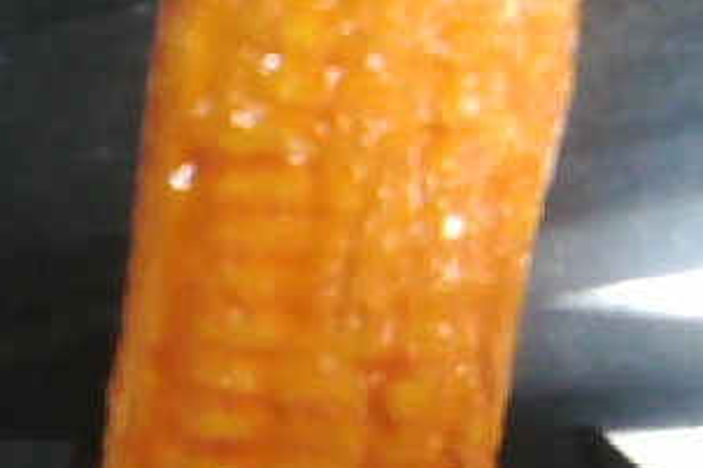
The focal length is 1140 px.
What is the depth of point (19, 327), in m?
0.14
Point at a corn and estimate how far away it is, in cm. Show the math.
Location: (361, 82)
Endpoints: (137, 218), (527, 266)
Apparent size = √((527 − 137)² + (266 − 218)²) = 393 px
True size ≈ 3.3 cm
Depth = focal length × true size / apparent size = 1140 × 3.3 / 393 = 9.6 cm
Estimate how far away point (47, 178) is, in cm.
13.9
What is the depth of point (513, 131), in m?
0.10
